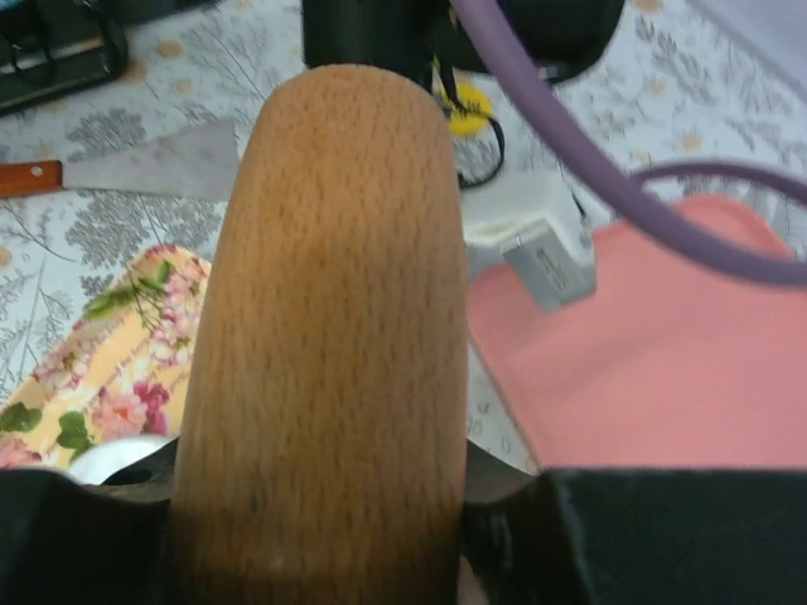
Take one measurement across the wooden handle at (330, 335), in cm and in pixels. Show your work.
Physical span: about 3.1 cm
Edge pixels: (198, 334), (466, 338)
Apparent span = sqrt((466 - 198)^2 + (338 - 334)^2) = 268 px
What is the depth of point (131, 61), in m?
0.448
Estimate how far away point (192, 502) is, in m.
0.056
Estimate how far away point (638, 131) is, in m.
0.411
